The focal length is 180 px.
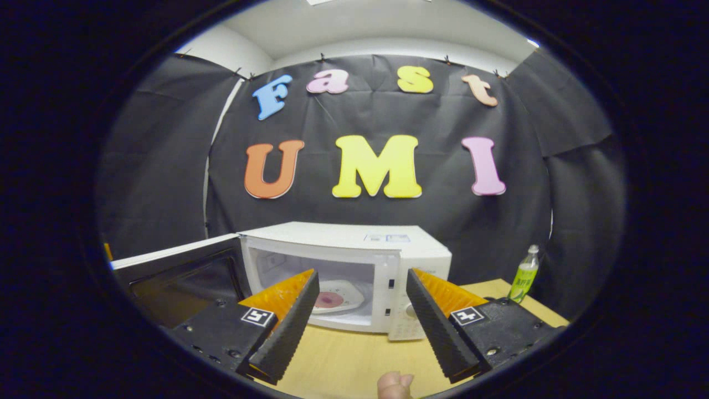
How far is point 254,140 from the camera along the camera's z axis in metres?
0.71

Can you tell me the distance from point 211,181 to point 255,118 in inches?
17.05

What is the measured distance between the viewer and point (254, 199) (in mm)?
681

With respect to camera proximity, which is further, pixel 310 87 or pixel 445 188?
pixel 310 87

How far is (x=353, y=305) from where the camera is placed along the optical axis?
0.38m

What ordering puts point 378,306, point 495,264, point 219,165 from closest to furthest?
point 378,306 < point 495,264 < point 219,165

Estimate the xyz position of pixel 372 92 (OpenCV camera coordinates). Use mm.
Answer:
(80, -616, 711)

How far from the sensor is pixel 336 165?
0.69 metres

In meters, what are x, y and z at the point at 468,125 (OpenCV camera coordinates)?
(0.517, -0.405, 0.618)

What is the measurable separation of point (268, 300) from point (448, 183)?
27.19 inches

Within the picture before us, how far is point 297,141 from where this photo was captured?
708 millimetres

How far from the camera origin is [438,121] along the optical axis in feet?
2.13

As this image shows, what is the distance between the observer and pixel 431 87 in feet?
2.18

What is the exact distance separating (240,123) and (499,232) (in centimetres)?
138.7

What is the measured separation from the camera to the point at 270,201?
0.69 metres

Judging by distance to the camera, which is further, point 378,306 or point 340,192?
point 340,192

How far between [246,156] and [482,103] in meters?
1.23

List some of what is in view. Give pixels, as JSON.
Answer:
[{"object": "white plate", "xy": [338, 296]}, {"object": "bottle", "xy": [523, 275]}, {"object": "microwave oven", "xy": [354, 266]}]
